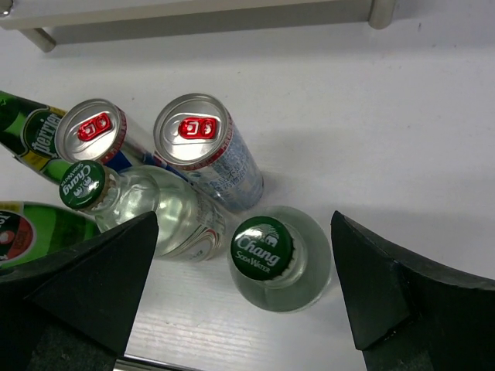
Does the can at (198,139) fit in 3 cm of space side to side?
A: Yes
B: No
B
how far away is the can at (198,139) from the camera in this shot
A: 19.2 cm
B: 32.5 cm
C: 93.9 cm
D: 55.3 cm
A
